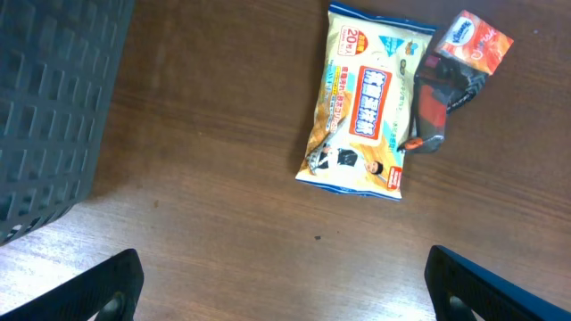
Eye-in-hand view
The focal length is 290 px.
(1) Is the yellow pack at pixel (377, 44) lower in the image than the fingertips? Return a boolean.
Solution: False
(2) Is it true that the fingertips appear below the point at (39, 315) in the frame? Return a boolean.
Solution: False
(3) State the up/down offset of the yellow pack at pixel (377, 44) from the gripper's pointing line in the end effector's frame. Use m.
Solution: up: 0.046
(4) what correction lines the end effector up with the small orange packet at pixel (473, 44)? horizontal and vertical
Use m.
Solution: right: 0.233, up: 0.046
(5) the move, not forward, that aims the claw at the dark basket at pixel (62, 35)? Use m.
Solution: left: 0.191, up: 0.061
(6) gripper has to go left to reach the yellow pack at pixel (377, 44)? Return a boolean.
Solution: False
